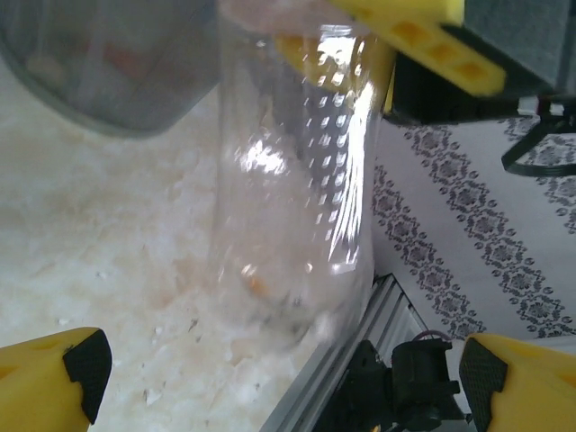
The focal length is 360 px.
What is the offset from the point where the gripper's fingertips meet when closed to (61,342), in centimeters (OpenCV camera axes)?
(-5.2, -0.6, -1.3)

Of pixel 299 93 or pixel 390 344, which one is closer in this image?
pixel 299 93

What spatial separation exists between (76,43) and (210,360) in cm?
32.0

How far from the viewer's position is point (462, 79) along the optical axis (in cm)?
10.9

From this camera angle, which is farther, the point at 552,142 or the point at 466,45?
the point at 552,142

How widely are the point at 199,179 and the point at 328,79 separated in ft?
1.118

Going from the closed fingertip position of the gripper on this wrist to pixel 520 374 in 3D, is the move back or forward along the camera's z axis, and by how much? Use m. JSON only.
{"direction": "back", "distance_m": 0.022}

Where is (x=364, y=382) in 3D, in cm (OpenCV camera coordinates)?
(10.7, 21.1, 45.5)

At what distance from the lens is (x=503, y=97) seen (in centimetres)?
10.9

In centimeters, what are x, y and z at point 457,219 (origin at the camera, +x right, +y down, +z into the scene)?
(31.9, 0.0, 64.0)

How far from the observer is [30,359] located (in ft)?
0.235

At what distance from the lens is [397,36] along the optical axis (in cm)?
10.1

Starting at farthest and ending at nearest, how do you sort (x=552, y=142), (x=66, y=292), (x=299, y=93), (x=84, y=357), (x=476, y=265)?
(x=476, y=265) → (x=552, y=142) → (x=66, y=292) → (x=299, y=93) → (x=84, y=357)

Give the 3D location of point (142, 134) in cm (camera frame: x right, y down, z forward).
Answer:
(-16.6, -10.1, 42.1)

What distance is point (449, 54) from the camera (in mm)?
99

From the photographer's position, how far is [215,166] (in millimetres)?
502

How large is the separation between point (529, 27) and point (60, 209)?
355mm

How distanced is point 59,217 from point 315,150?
268 mm

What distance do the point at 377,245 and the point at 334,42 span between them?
62.2 cm

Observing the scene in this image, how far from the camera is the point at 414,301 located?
728 mm

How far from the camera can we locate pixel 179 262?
0.386m

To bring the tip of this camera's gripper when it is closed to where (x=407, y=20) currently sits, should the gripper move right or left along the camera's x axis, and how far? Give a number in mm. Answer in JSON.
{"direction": "right", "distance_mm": 32}

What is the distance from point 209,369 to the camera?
35.3cm

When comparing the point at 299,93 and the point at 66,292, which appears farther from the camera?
the point at 66,292

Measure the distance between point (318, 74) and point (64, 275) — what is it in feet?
0.891

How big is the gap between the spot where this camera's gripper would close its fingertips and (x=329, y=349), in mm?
440

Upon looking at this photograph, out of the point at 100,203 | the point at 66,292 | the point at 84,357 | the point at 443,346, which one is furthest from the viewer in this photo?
the point at 443,346
